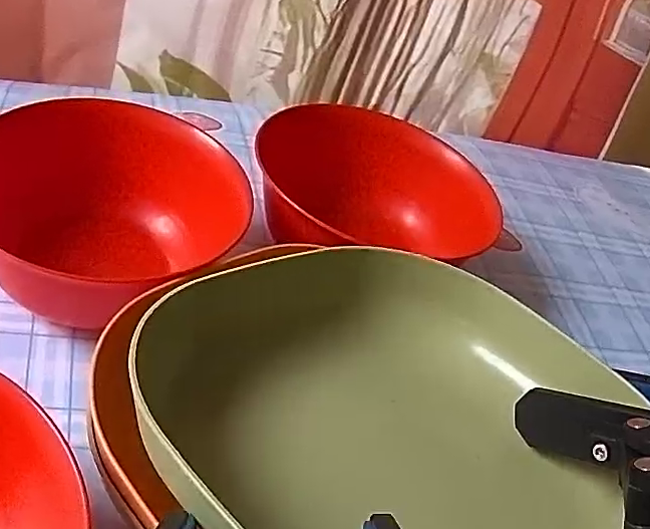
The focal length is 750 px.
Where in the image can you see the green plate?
(352, 418)

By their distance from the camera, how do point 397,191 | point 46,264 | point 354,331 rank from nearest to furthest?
point 354,331, point 46,264, point 397,191

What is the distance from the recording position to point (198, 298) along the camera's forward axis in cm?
19.4

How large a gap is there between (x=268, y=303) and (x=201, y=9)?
313 mm

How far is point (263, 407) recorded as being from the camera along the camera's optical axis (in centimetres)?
19.5

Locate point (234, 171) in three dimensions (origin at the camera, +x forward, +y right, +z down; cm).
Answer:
(28.1, -3.3, -3.5)

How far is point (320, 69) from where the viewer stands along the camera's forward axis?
0.503 meters

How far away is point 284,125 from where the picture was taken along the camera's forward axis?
1.065ft

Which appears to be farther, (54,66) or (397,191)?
(54,66)

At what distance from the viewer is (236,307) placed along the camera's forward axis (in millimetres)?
202

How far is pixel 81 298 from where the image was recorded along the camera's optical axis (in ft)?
0.731

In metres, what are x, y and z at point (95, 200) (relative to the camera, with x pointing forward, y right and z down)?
(0.297, -0.092, -0.027)

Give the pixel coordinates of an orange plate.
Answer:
(116, 418)

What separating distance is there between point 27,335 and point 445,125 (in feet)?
1.192

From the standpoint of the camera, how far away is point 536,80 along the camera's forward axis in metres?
0.509

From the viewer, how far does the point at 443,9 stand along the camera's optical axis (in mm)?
477

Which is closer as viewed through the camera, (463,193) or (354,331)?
(354,331)

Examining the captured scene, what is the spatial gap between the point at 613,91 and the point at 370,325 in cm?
38.1

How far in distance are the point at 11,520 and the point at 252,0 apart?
1.210ft
